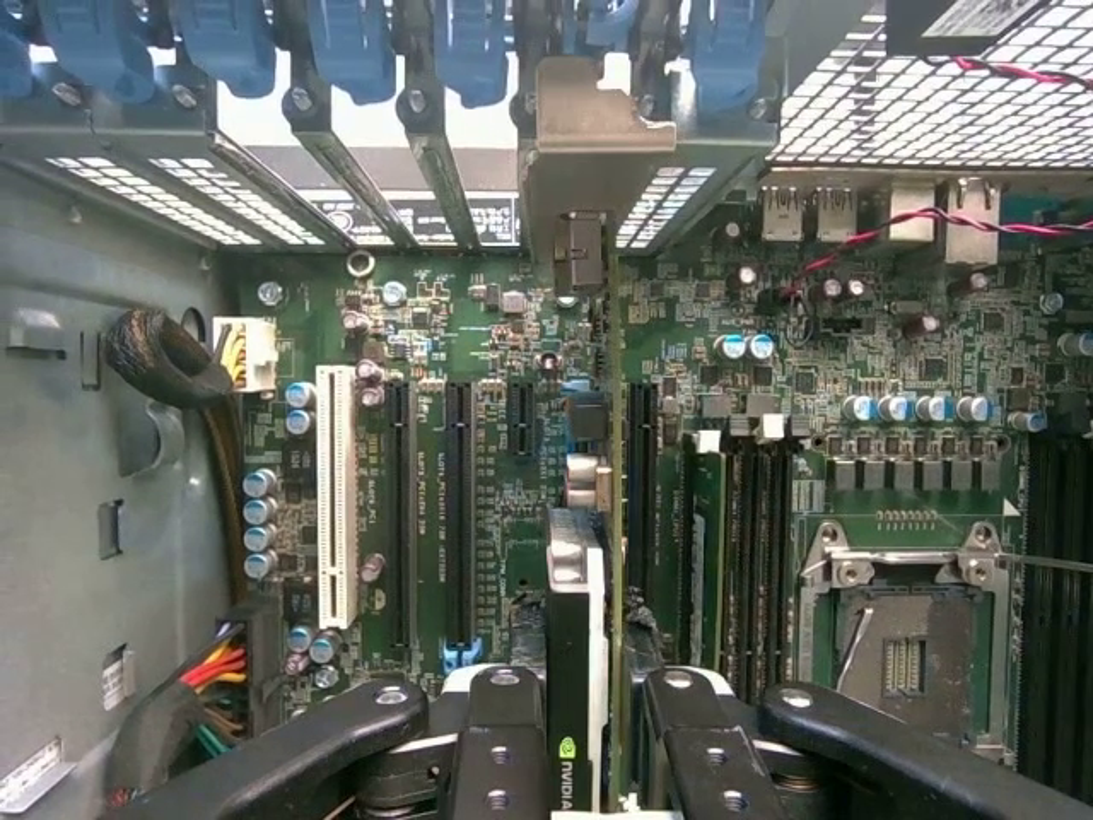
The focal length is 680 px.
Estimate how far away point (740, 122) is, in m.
0.121
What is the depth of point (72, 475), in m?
0.156
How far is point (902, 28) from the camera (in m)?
0.099
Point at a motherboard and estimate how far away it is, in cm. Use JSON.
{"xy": [829, 427], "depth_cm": 23.4}
